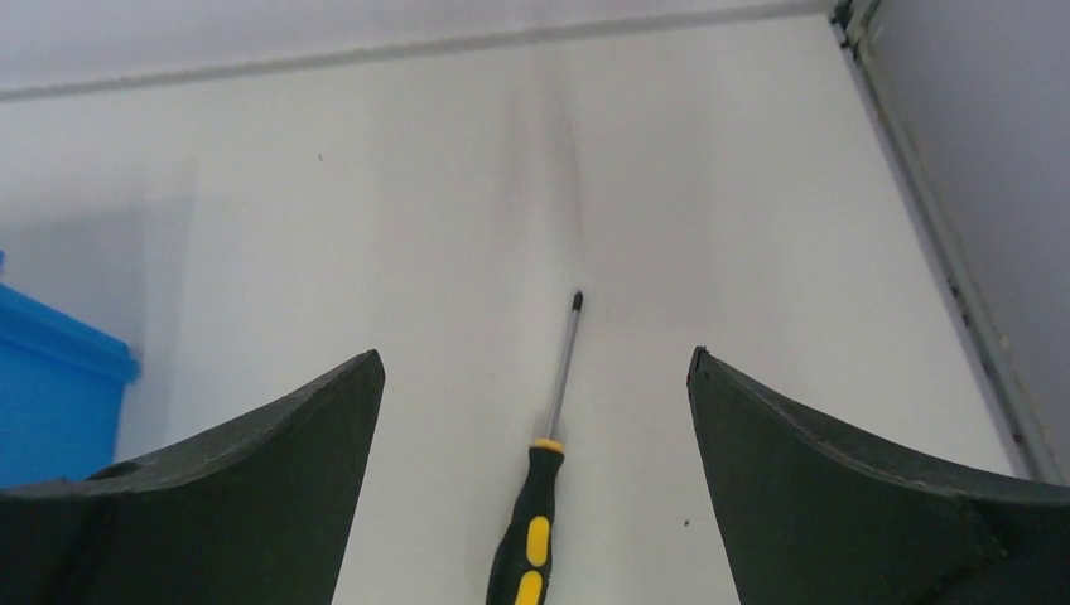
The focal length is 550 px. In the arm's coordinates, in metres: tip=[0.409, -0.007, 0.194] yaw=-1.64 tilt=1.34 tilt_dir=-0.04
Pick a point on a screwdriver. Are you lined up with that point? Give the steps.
Screwdriver: at (514, 553)
Spot straight below the gripper: (565, 464)
Offset right in the image ≈ -0.026 m
Offset up in the image ≈ -0.046 m
Image right, in the arm's axes = (cos(yaw), sin(yaw)) = (cos(-1.64), sin(-1.64)) = (-0.069, -0.998)
Image up, in the arm's axes = (-sin(yaw), cos(yaw)) = (0.998, -0.069)
Move = offset right * image right + offset up * image up = -0.026 * (-0.069, -0.998) + (-0.046) * (0.998, -0.069) = (-0.044, 0.029) m
Goal = tip + move = (0.409, -0.007) + (-0.044, 0.029) = (0.365, 0.022) m
Length of the move = sqrt((-0.044)^2 + 0.029^2) = 0.053 m
Lined up (within 0.02 m)? 0.053 >= 0.02, so no
